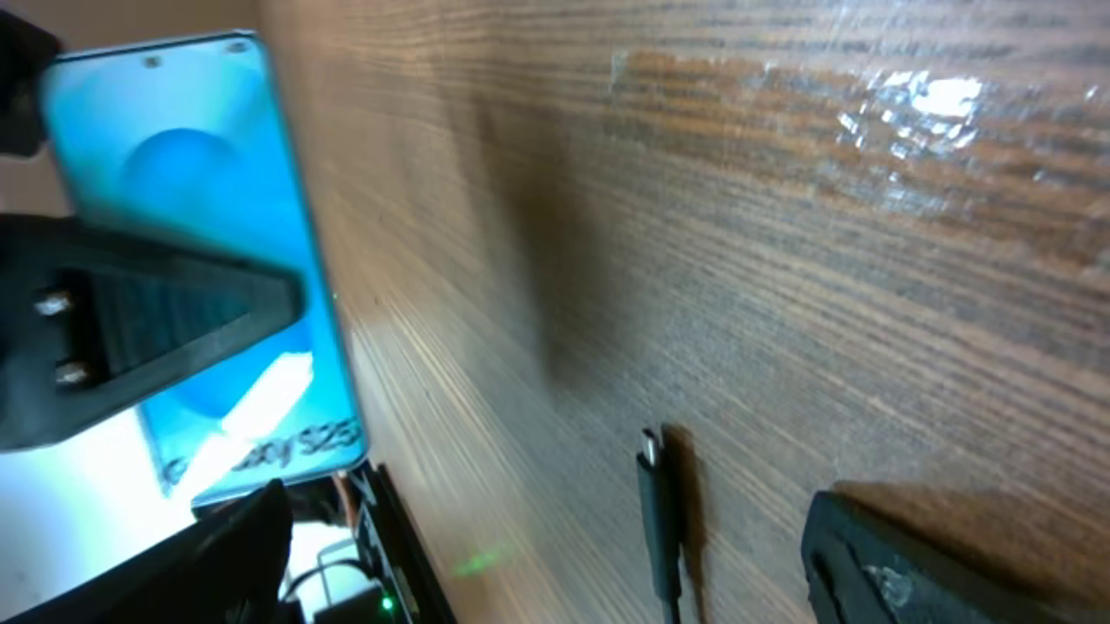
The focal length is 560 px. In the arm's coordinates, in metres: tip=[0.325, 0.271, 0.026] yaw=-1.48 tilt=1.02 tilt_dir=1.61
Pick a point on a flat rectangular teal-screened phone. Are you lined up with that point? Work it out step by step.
Flat rectangular teal-screened phone: at (174, 156)
Going straight down, the gripper lands at: (720, 443)
Gap right in the picture ≈ -0.142 m
Gap up in the picture ≈ 0.047 m
Picture right, in the arm's axes = (cos(yaw), sin(yaw)) = (cos(-1.48), sin(-1.48)) = (0.091, -0.996)
Picture up, in the arm's axes = (-sin(yaw), cos(yaw)) = (0.996, 0.091)
Move = gap right × picture right + gap up × picture up = -0.142 × (0.091, -0.996) + 0.047 × (0.996, 0.091) = (0.034, 0.146) m
Goal = tip + move = (0.325, 0.271) + (0.034, 0.146) = (0.359, 0.417) m
Distance to move = √(0.034² + 0.146²) = 0.150 m
Lined up (within 0.02 m)? 0.150 ≥ 0.02, so no
